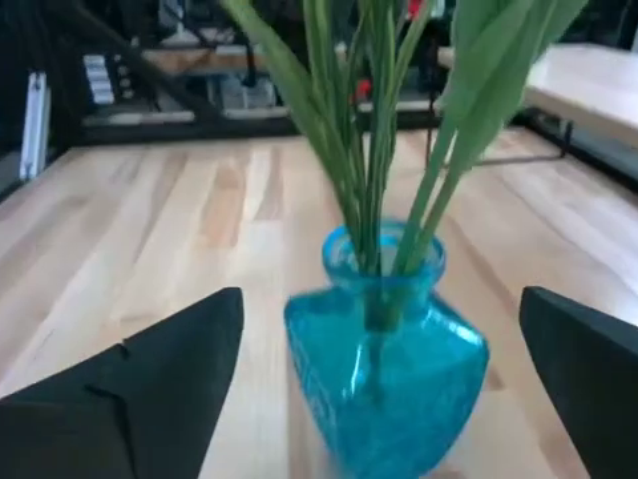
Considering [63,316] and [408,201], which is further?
[408,201]

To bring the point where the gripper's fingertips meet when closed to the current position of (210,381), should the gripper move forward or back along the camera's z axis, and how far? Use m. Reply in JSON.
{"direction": "back", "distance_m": 0.019}

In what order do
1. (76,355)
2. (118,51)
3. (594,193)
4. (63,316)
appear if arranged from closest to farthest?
(76,355), (63,316), (594,193), (118,51)

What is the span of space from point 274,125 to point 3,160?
1.278 feet

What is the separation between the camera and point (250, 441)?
0.24 metres

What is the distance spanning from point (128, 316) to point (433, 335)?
25.4 cm

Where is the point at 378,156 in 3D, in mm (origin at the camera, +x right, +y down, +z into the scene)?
(20, -28, 146)

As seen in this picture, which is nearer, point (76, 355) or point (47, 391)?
point (47, 391)

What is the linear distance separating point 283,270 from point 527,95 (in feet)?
0.79

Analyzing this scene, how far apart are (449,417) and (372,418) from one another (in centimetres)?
3.2

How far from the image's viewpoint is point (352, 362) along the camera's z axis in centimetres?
16.1

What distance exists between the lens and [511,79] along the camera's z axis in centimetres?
10.7

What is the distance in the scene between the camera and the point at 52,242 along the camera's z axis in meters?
0.43

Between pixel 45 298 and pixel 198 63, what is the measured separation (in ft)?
4.70

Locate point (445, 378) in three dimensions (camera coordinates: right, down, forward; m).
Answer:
(0.048, 0.052, 0.158)

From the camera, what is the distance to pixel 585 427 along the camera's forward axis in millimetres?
79

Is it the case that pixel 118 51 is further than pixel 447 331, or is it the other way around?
pixel 118 51

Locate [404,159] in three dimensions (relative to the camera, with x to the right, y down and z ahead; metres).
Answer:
(0.120, -0.112, 0.592)

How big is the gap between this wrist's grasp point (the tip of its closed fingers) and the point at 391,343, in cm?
5.7

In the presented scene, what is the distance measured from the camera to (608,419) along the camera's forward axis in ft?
0.24

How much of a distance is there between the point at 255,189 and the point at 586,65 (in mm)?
368

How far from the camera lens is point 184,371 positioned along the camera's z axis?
0.257ft

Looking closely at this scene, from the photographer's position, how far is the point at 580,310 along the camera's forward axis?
8.2 cm

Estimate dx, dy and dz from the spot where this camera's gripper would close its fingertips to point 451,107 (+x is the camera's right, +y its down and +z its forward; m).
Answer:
(0.017, -0.053, 0.005)

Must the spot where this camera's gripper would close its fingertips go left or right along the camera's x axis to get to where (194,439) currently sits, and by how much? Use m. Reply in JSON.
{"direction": "left", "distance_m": 0.042}

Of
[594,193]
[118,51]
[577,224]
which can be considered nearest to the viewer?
[577,224]

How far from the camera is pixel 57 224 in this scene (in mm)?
469
